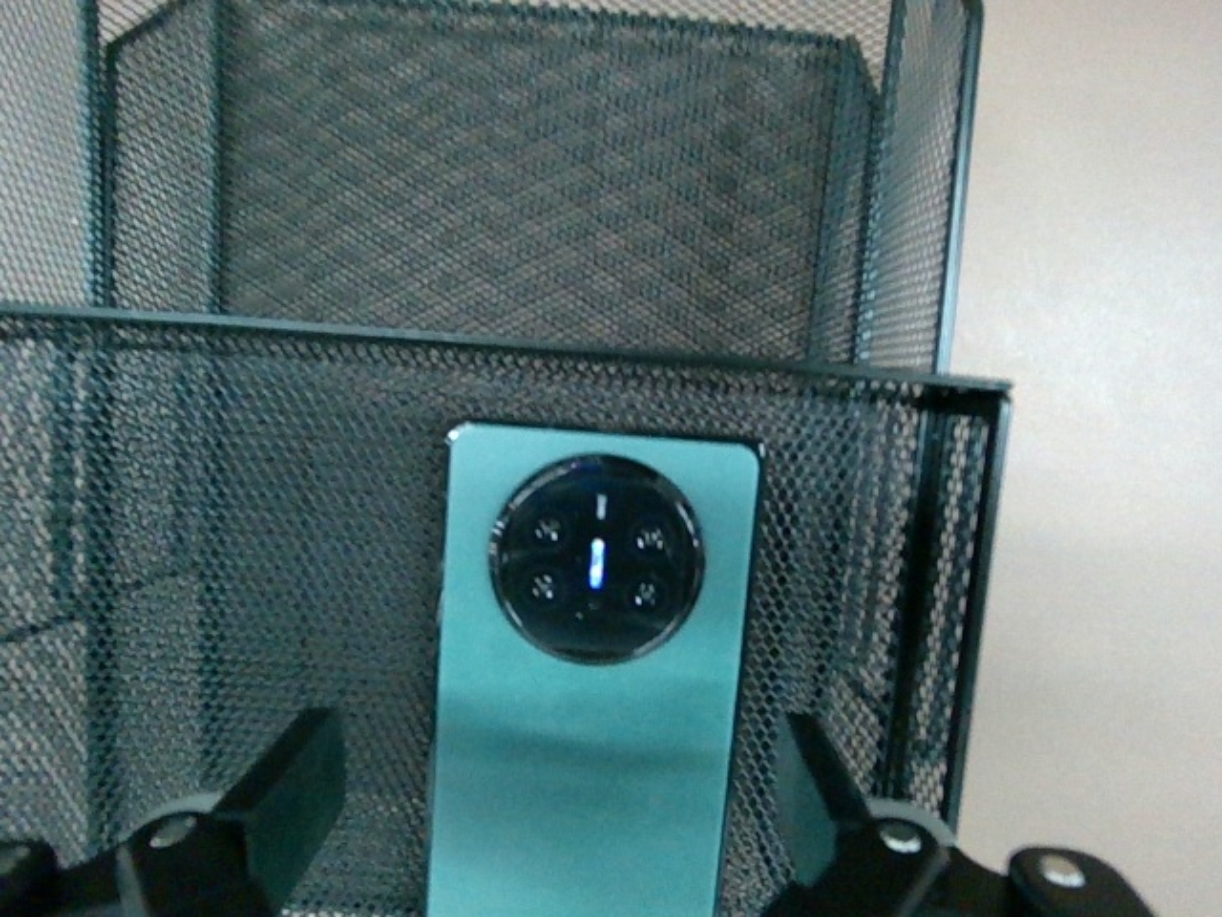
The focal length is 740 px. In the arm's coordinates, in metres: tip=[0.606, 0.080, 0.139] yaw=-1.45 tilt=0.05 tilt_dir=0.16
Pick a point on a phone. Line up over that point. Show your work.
Phone: at (583, 669)
Spot straight below the gripper: (567, 725)
Gap right in the image ~ 0.004 m
Gap up in the image ~ 0.013 m
Image right, in the arm's axes = (cos(yaw), sin(yaw)) = (cos(-1.45), sin(-1.45)) = (0.121, -0.993)
Image up, in the arm's axes = (-sin(yaw), cos(yaw)) = (0.993, 0.121)
Move = gap right * image right + gap up * image up = 0.004 * (0.121, -0.993) + 0.013 * (0.993, 0.121) = (0.013, -0.002) m
Target = tip + move = (0.606, 0.080) + (0.013, -0.002) = (0.619, 0.078) m
Distance to move = sqrt(0.013**2 + (-0.002)**2) = 0.013 m
Lined up before the move (within 0.02 m)? 0.013 < 0.02, so yes
